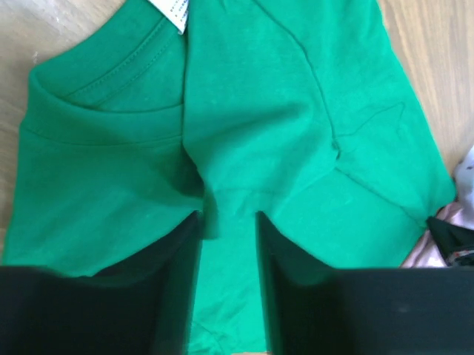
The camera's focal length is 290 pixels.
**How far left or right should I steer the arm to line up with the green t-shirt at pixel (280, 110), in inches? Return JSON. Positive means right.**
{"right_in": 1.5}

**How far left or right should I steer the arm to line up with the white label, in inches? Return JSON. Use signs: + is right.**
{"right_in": -1.0}

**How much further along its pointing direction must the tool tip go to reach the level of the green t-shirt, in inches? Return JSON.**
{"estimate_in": 3.9}

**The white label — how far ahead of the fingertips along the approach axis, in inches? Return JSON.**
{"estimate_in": 3.3}

